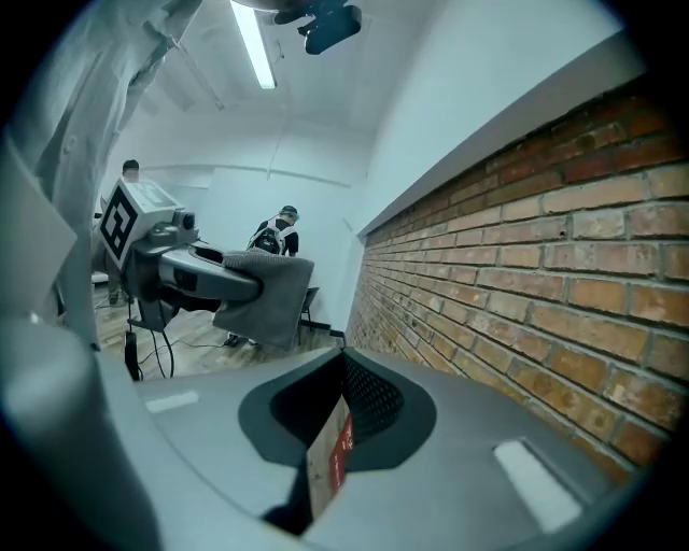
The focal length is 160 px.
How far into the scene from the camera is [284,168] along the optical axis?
2130 millimetres

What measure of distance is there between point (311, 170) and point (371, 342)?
94.16 inches

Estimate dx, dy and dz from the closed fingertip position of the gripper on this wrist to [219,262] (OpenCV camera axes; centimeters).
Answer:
(-15.1, -6.4, 6.6)

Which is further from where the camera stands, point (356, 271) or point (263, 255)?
point (356, 271)

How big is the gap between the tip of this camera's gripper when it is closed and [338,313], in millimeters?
2191

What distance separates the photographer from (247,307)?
160mm

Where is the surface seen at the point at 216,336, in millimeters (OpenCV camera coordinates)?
(-1387, 708, 1409)

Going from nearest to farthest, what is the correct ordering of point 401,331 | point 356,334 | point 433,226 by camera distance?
point 433,226 → point 401,331 → point 356,334

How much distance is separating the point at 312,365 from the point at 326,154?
2.809 meters

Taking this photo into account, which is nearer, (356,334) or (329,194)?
(356,334)

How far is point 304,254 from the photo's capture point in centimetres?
221.7

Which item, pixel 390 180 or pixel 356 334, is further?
pixel 356 334

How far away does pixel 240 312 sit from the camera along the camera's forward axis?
6.24 inches

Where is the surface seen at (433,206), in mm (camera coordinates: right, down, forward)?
(420, -310, 696)

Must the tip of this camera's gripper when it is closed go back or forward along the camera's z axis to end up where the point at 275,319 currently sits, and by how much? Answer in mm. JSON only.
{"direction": "forward", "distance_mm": 57}

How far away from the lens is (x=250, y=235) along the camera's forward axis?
2148 millimetres

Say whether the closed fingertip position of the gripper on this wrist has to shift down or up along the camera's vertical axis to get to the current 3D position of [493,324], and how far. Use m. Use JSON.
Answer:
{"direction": "down", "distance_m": 0.079}

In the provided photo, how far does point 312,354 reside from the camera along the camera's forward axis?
0.096 m

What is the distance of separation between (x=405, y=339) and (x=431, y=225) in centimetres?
54.8

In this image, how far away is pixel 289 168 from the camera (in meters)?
2.139

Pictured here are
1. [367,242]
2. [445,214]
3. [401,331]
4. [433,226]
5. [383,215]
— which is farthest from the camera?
[367,242]

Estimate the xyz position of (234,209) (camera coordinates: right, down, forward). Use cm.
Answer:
(-169.4, -93.1, 209.6)

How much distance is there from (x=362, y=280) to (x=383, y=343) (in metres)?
1.038

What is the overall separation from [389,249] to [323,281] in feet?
4.142

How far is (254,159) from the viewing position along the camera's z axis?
2058 millimetres

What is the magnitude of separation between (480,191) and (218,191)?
3.122 metres

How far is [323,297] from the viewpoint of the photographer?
7.412 ft
